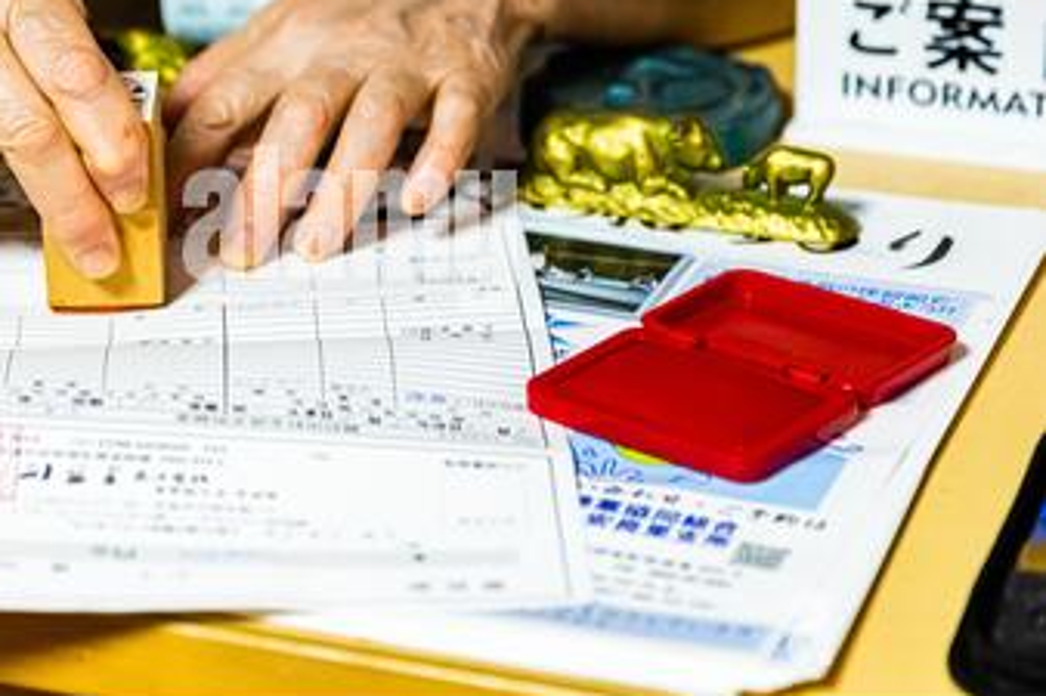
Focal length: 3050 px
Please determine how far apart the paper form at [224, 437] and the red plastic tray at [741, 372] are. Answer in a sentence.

Taking depth into account, the paper form at [224, 437] and the red plastic tray at [741, 372] are 15.1cm apart.

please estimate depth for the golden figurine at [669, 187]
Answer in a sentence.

From the lens, the golden figurine at [669, 187] is about 100.9cm away.

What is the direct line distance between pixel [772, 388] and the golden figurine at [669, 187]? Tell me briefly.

Pixel [772, 388] and the golden figurine at [669, 187] are 15.2cm apart.

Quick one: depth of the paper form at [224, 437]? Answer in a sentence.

The camera is separated from the paper form at [224, 437] by 85.2cm.

